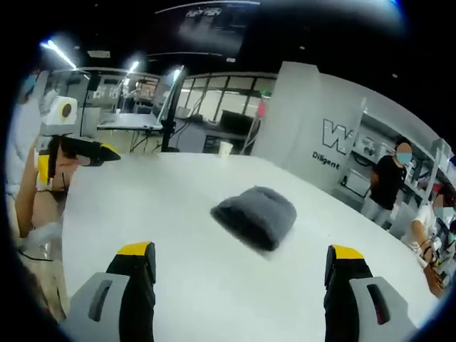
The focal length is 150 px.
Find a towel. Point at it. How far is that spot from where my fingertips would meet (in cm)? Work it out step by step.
Where the fingertips would meet: pixel (248, 239), depth ~ 12.8 cm
Towel: pixel (256, 216), depth ~ 28.7 cm
Forward = object depth - fingertip depth = 28.7 - 12.8 = 15.9 cm
Right of the fingertips ~ 3.0 cm
Down from the fingertips ~ 2.0 cm
Distance = sqrt(forward**2 + right**2 + down**2) = sqrt(15.9**2 + 3.0**2 + 2.0**2) = 16.3 cm
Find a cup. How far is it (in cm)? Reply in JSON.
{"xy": [226, 148], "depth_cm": 80.9}
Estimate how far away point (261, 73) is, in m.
3.205
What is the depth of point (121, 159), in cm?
42.3
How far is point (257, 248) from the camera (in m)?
0.285
